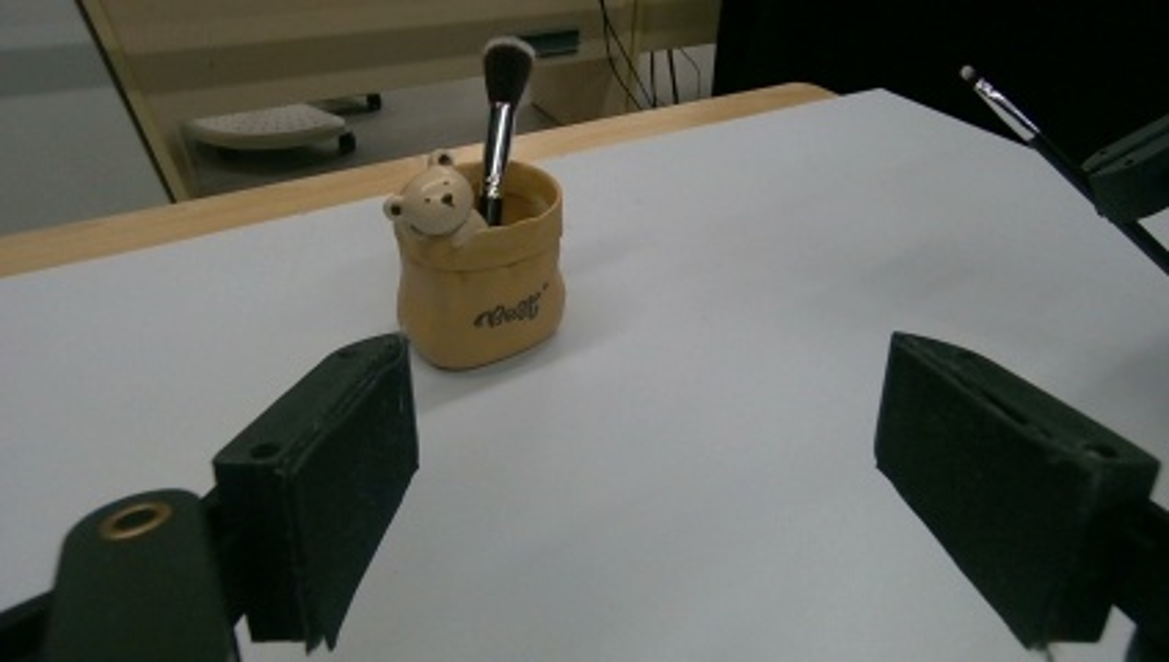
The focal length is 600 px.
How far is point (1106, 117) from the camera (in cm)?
102.6
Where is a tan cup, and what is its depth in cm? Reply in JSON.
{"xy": [481, 288], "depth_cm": 26.8}
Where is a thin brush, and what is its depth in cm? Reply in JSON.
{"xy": [508, 56], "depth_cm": 28.5}
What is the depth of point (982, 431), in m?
0.074
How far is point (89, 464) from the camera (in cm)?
24.9
